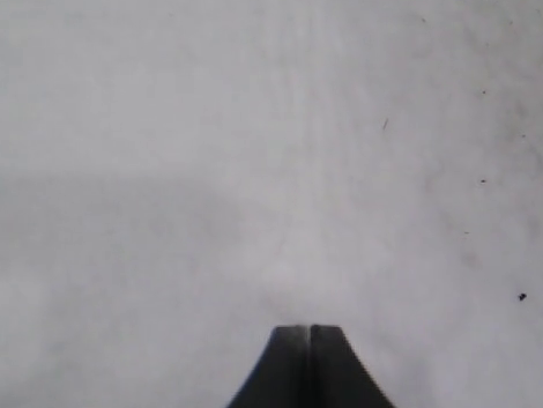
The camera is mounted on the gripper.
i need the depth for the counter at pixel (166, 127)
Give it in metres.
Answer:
0.208 metres.
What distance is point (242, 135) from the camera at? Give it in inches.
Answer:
8.6 inches.
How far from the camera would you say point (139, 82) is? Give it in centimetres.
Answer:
21.2 centimetres.
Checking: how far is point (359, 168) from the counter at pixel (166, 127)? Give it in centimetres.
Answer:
7.8 centimetres.
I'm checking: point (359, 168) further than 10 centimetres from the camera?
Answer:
Yes.
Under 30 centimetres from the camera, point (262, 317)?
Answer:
Yes.
